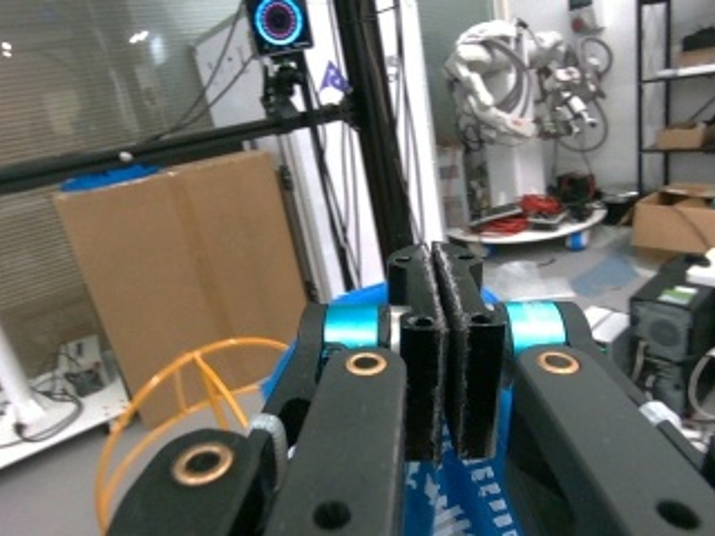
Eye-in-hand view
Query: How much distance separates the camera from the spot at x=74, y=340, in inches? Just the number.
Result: 89.5
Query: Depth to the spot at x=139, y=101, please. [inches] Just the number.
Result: 89.4
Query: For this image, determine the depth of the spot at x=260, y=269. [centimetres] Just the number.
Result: 194.5
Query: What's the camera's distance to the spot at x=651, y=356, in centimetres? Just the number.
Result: 135.6
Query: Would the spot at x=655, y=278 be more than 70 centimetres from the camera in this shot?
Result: yes
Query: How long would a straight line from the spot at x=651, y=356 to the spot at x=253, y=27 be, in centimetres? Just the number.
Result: 135.2
